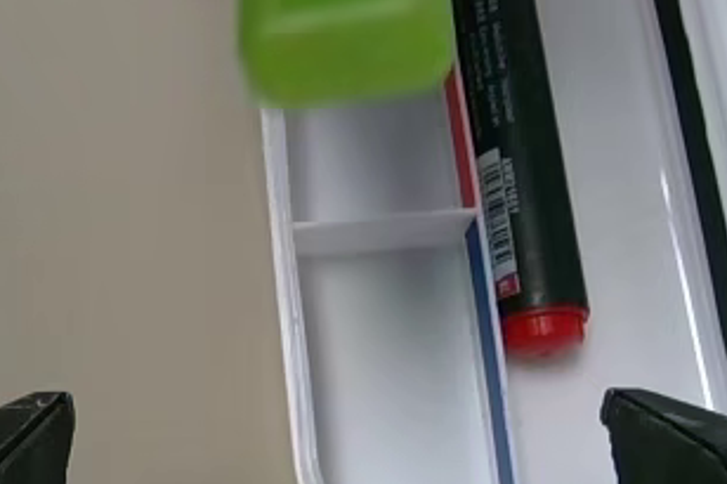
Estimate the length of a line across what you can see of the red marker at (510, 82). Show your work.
Physical size ≈ 1.6 cm
Opposite edges: (466, 90), (547, 76)
Size in the image = sqrt((547 - 466)^2 + (90 - 76)^2) = 82 px
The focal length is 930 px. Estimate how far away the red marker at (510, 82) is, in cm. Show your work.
Distance from the camera = focal length * physical size / size in the image = 930 * 1.6 / 82 = 18.1 cm
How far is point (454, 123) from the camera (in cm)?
18.9
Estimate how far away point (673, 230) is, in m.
0.18
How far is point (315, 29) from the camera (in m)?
0.11
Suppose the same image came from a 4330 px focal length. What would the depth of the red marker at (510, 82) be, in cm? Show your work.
Distance from the camera = focal length * physical size / size in the image = 4330 * 1.6 / 82 = 84.5 cm
